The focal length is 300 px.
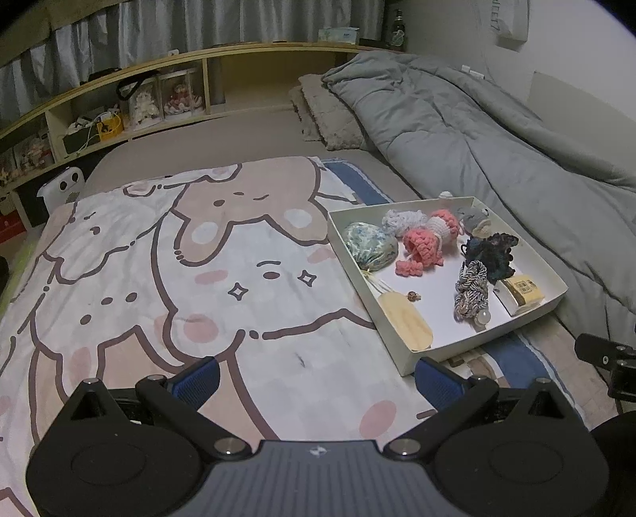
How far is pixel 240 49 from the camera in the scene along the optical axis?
0.809m

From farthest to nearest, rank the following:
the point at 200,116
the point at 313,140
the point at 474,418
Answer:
the point at 200,116, the point at 313,140, the point at 474,418

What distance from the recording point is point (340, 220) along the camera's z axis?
46.1cm

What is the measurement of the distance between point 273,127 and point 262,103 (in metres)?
0.327

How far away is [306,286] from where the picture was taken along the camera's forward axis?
0.408 metres

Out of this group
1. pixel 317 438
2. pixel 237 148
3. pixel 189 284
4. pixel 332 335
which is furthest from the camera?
pixel 237 148

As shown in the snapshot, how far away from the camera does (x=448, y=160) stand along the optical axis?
575mm

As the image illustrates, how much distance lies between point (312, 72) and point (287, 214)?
1114mm

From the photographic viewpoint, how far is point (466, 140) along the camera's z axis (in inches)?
23.28

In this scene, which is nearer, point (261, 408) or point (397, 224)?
point (261, 408)

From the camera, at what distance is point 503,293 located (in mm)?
379

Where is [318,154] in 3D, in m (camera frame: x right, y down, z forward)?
(0.001, -0.394, 0.797)

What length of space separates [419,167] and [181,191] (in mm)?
545

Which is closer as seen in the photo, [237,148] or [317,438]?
[317,438]

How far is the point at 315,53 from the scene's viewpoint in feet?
3.577

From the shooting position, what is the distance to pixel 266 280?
415 millimetres

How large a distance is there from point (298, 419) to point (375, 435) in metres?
0.078

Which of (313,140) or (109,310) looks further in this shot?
(313,140)

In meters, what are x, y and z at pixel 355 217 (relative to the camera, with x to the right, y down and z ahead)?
(0.062, -0.118, 0.469)

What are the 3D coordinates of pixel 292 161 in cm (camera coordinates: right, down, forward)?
(-6.1, -30.7, 66.3)

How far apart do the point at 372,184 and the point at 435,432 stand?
0.635 m

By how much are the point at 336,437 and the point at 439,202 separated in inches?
17.34

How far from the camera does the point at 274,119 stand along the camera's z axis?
0.970 meters
